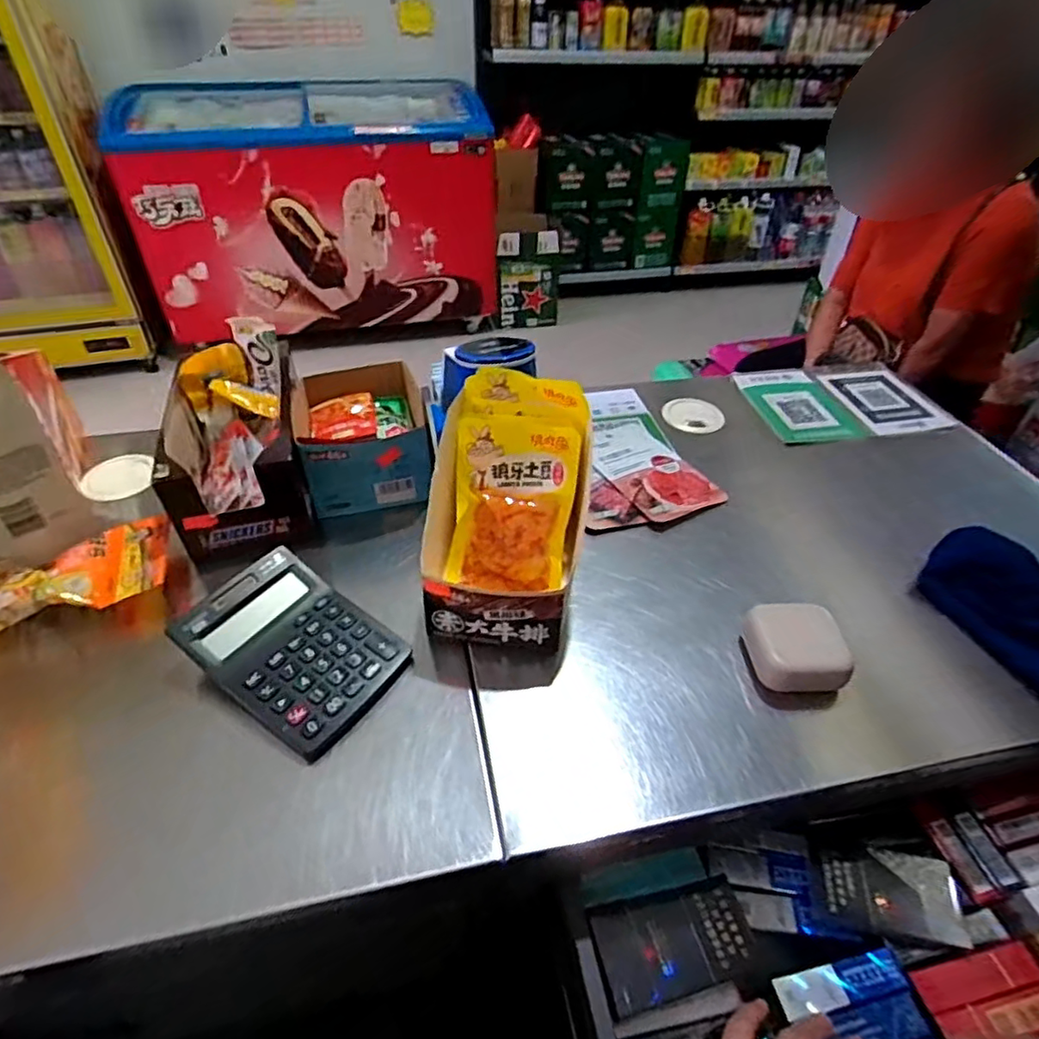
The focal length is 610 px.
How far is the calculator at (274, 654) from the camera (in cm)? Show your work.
Edges: (217, 589), (364, 715)
Real size: about 13.6 cm
Apparent size = sqrt((364 - 217)^2 + (715 - 589)^2) = 194 px
Distance = focal length * real size / apparent size = 610 * 13.6 / 194 = 42.8 cm
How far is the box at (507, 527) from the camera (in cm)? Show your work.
Edges: (525, 373), (481, 644)
Real size: about 20.6 cm
Apparent size = sqrt((525 - 481)^2 + (644 - 373)^2) = 275 px
Distance = focal length * real size / apparent size = 610 * 20.6 / 275 = 45.7 cm
